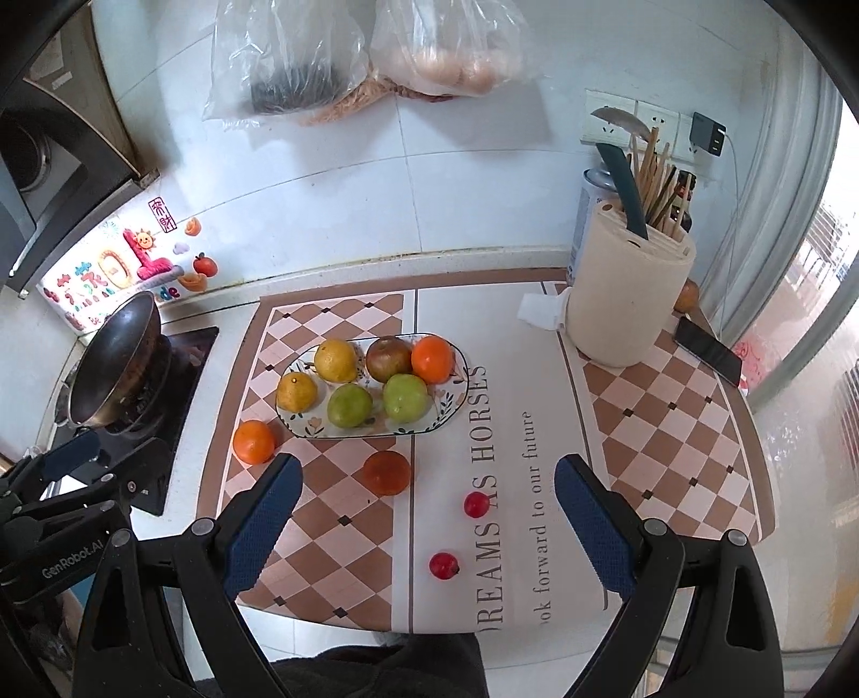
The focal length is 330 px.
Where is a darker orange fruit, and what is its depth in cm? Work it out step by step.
Position in the image: (385, 473)
Edge pixels: (360, 470), (410, 476)
Span in the image = √((410 - 360)² + (476 - 470)²) = 50 px
Real span ≈ 5.6 cm
Distance from the camera = focal length × real span / span in the image = 330 × 5.6 / 50 = 37.0 cm
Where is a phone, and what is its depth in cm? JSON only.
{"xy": [708, 349], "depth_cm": 41.5}
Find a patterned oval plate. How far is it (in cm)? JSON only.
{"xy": [457, 400], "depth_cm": 41.3}
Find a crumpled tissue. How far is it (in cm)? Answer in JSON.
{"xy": [539, 311], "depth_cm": 49.7}
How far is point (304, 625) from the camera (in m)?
0.30
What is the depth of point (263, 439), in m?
0.40
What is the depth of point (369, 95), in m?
0.30
